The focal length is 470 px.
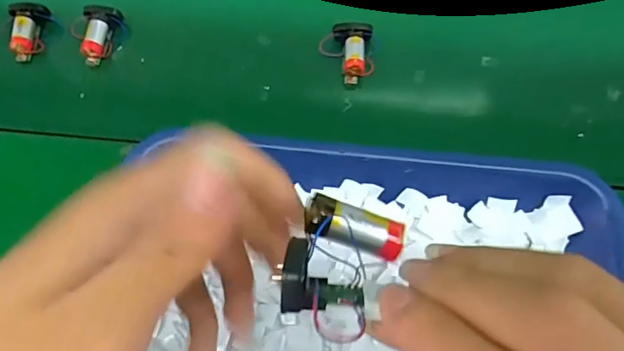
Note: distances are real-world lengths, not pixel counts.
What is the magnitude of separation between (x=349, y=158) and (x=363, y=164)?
0.010 meters

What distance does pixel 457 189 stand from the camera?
33.2 cm

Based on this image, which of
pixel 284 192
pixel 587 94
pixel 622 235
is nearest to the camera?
pixel 284 192

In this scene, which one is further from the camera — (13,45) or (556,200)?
(13,45)

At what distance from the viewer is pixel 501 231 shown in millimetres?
331

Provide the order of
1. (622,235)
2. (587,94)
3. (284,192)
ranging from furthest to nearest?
(587,94) > (622,235) > (284,192)

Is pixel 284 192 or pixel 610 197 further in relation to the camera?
pixel 610 197

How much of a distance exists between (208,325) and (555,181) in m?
0.252

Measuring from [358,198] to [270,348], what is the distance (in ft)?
0.389

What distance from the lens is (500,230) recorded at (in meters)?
0.331

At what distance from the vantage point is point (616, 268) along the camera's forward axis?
0.300 m

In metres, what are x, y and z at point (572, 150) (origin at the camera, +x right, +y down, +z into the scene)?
(0.208, -0.020, 0.376)

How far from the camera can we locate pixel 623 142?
388 mm

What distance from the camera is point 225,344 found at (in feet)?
0.942

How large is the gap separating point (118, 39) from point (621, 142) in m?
0.438

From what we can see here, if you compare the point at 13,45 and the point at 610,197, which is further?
the point at 13,45

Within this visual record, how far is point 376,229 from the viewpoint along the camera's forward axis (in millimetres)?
170

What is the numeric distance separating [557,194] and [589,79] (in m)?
0.116

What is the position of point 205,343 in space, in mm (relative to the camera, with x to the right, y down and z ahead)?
(-44, 69, 194)

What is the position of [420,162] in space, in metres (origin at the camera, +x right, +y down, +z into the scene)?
(0.075, -0.009, 0.326)

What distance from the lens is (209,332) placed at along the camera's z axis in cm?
19.6

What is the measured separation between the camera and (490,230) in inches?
13.03

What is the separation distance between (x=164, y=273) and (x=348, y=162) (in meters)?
0.214
